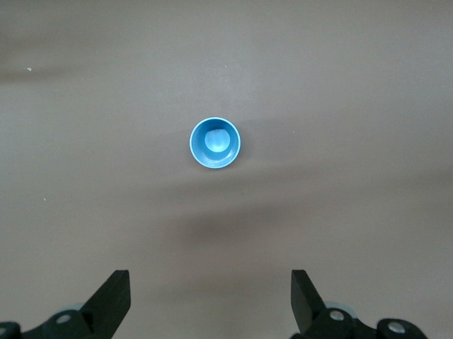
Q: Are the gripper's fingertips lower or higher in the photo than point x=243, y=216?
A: Lower.
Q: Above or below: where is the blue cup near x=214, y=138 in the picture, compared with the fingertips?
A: Above.
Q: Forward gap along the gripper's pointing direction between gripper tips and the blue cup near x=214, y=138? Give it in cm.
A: Approx. 37.1 cm.
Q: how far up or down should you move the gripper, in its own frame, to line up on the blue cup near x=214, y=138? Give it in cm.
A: 9.6 cm up.
